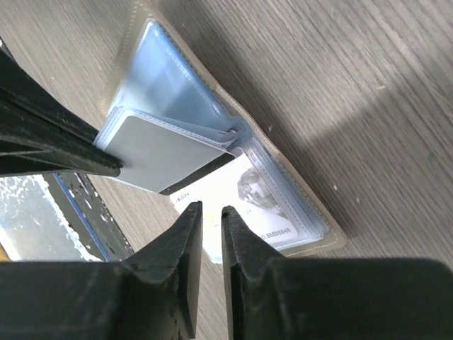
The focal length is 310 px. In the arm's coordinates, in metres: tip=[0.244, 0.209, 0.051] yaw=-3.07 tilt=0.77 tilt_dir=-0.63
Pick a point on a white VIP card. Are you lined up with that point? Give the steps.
White VIP card: at (234, 187)
Where the gripper would land if lowered straight down: (243, 189)
Gap right in the image ≈ -0.006 m
Gap up in the image ≈ -0.002 m
Image right, in the arm's axes = (cos(yaw), sin(yaw)) = (cos(-3.07), sin(-3.07)) = (-0.997, -0.072)
Image up, in the arm's axes = (-sin(yaw), cos(yaw)) = (0.072, -0.997)
Move = gap right × image right + gap up × image up = -0.006 × (-0.997, -0.072) + (-0.002) × (0.072, -0.997) = (0.006, 0.002) m
Target = tip + move = (0.244, 0.209) + (0.006, 0.002) = (0.250, 0.211) m
Distance to move = √(0.006² + 0.002²) = 0.006 m
Lined up (within 0.02 m)? 0.006 < 0.02, so yes
